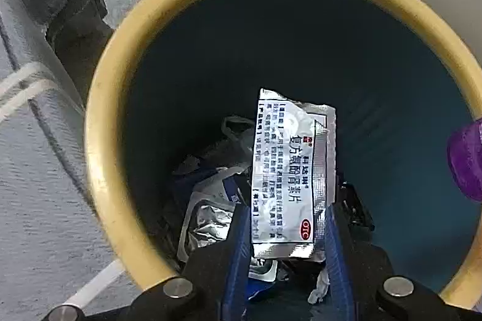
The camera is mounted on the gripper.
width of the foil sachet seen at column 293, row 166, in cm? 2.8
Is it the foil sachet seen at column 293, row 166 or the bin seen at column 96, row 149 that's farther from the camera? bin
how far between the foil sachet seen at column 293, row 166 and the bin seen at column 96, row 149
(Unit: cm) 9.2
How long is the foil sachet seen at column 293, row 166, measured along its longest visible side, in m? 0.054
